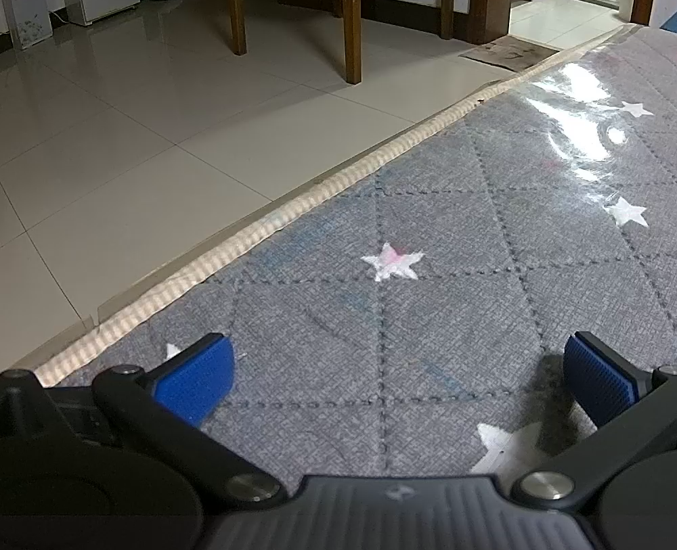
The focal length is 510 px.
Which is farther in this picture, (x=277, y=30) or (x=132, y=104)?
(x=277, y=30)

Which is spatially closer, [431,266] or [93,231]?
[431,266]

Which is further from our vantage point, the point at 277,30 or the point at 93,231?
the point at 277,30

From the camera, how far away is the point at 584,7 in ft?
8.97

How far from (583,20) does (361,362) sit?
3.14 m

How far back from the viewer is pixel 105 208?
142.8 centimetres

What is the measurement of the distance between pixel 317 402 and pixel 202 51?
8.416 ft

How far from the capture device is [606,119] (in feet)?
0.90

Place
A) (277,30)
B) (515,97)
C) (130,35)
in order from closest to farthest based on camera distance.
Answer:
(515,97), (277,30), (130,35)

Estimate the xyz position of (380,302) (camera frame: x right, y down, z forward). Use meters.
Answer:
(0.015, 0.010, 0.184)

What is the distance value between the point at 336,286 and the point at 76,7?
3.95 metres

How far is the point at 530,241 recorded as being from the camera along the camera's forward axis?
0.20 meters

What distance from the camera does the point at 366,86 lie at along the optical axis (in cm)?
186.4

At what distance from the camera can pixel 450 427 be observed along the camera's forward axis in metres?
0.14

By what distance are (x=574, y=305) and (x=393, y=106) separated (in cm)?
167.5

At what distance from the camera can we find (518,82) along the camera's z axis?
0.32 m

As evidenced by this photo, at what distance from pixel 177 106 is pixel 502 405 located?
79.06 inches

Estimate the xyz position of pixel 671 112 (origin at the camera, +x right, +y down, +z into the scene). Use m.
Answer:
(0.227, -0.108, 0.279)

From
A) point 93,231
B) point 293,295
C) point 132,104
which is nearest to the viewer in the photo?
point 293,295

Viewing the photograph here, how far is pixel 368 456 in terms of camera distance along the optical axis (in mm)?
141

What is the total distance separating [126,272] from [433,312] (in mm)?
1196

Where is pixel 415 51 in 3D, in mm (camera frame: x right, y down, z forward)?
(333, -1012, 2115)

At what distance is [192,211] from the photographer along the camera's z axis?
138.1 centimetres
